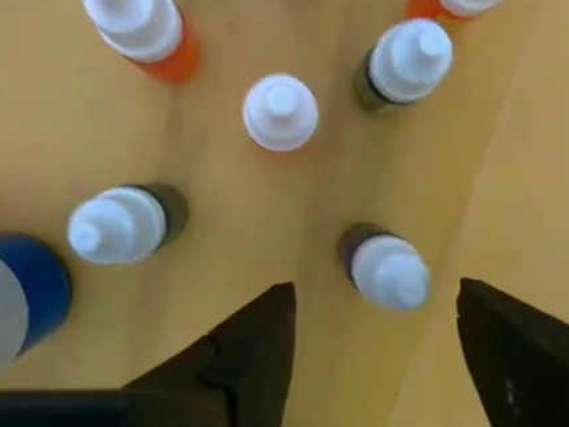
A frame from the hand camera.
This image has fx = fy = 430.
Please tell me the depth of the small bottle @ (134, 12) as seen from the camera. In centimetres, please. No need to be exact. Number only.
9

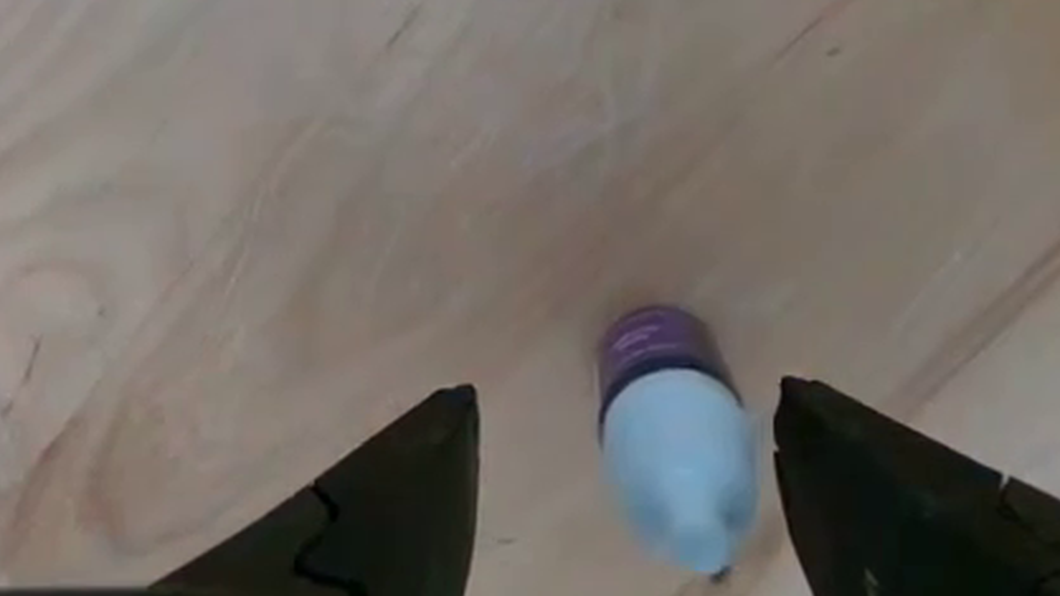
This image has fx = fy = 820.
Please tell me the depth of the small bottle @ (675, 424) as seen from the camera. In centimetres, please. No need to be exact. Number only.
9

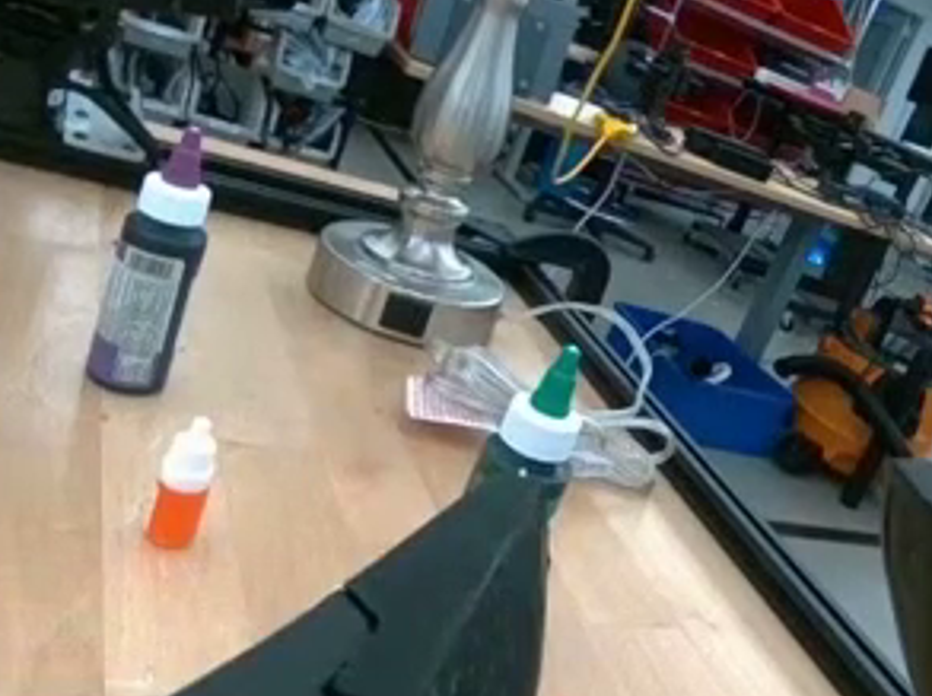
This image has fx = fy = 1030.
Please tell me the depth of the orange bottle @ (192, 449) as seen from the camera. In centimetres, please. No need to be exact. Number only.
36

